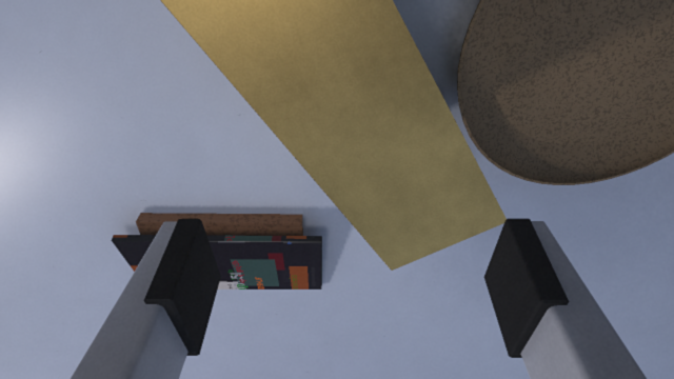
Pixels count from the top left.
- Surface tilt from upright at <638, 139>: 70°
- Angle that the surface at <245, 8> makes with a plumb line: 90°
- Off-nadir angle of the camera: 38°
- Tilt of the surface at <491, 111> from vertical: 73°
